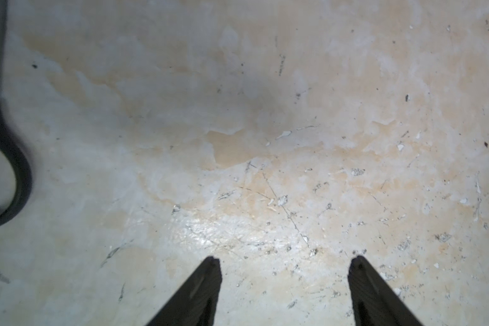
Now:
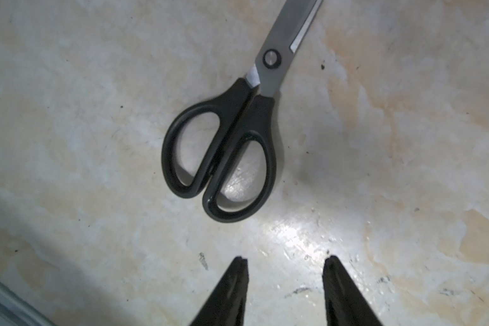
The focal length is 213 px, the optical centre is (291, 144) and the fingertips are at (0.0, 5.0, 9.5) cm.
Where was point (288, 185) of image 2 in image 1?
[54, 172]
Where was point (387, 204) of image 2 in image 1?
[147, 153]
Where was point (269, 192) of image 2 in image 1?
[29, 192]
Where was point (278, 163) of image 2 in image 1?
[30, 160]
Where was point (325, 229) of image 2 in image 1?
[107, 193]
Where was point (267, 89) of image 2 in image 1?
out of view
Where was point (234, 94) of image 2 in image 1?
out of view
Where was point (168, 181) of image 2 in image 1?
out of view
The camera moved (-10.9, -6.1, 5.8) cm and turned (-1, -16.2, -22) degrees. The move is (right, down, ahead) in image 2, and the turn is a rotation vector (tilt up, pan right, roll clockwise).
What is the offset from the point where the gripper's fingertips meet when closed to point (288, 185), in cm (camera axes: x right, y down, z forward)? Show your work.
Same point in image 1: (54, 172)
Lens distortion: small
Without the rotation = (54, 172) rotated by (1, 16.2, 22) degrees = (163, 101)
Shift in x = 163 - 288 = -125 px
Pixels from centre = 163 - 291 = -128 px
Depth = (focal length * move right - pixels from centre * move ahead) / shift = (213 * (-10.9) - (-128) * 5.8) / (-125) = (-2321.7 - (-742.4)) / (-125) = -1579.3 / (-125) = 12.6 cm
Right of the camera: about -0.2 cm
Down from the camera: about 2.2 cm
Offset = (right, down, depth) - fingertips = (-0.2, 2.2, 12.6) - (0.0, 5.0, 9.5) = (-0.2, -2.8, 3.1) cm
Would closing now pinch that exact spot? no
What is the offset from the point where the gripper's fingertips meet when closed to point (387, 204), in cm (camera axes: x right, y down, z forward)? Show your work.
Same point in image 1: (147, 153)
Lens distortion: small
Without the rotation = (147, 153) rotated by (1, 16.2, 22) degrees = (228, 111)
Shift in x = 228 - 387 = -159 px
Pixels from centre = 228 - 291 = -63 px
Depth = (focal length * move right - pixels from centre * move ahead) / shift = (213 * (-10.9) - (-63) * 5.8) / (-159) = (-2321.7 - (-365.4)) / (-159) = -1956.3 / (-159) = 12.3 cm
Right of the camera: about 5.6 cm
Down from the camera: about 3.3 cm
Offset = (right, down, depth) - fingertips = (5.6, 3.3, 12.3) - (0.0, 5.0, 9.5) = (5.6, -1.7, 2.8) cm
Would closing now pinch that exact spot? no
